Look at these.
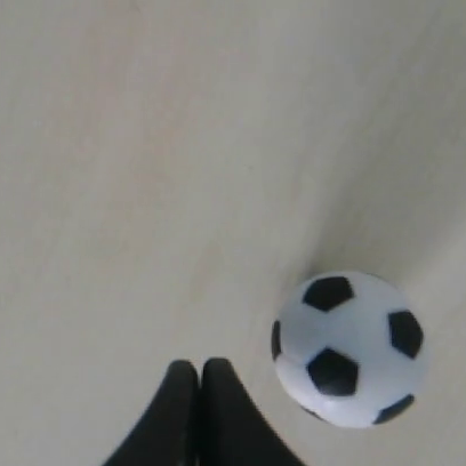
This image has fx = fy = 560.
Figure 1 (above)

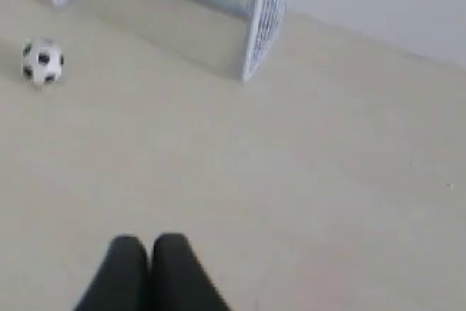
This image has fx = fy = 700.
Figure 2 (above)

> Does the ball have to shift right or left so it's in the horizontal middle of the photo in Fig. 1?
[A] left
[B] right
[A]
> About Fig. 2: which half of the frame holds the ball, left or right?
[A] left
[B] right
[A]
